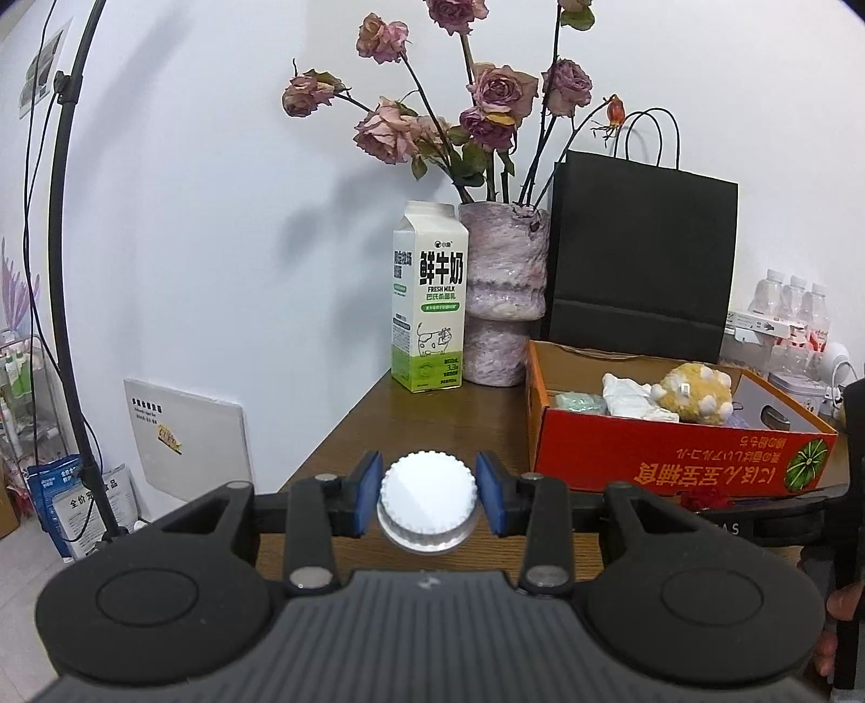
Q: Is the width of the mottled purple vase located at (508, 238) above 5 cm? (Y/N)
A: Y
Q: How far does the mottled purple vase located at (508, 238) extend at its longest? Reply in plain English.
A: Around 23.6 cm long.
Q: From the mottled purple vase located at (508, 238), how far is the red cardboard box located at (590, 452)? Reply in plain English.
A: 28.6 cm or so.
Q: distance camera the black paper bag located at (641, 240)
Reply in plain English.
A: It's 45.2 cm away.
